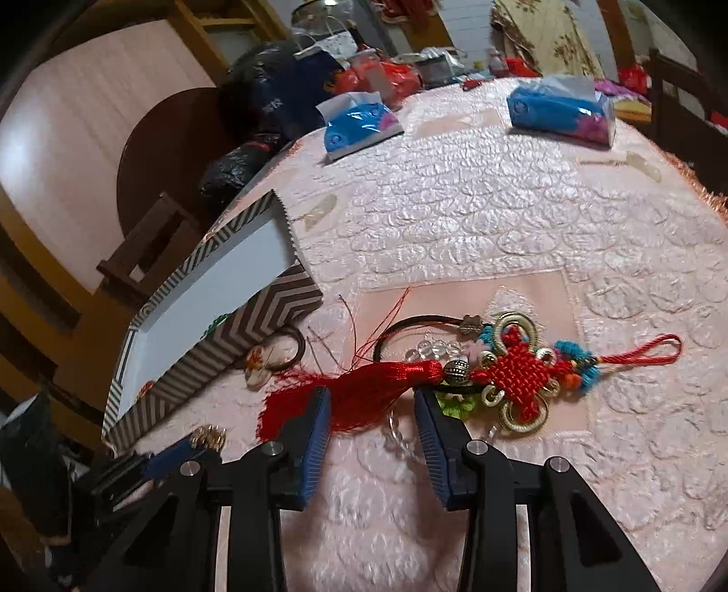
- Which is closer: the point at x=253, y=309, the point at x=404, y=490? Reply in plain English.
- The point at x=404, y=490 is nearer the lens.
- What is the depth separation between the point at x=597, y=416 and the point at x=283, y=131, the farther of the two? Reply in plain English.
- Something like 24.4 inches.
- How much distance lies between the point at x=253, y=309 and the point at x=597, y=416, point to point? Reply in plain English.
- I'd say 8.2 inches.
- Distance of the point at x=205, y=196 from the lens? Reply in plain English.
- The depth is 29.3 inches.
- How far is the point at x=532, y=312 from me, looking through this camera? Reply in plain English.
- It's about 5.1 inches away.
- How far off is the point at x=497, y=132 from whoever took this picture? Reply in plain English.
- 10.5 inches.
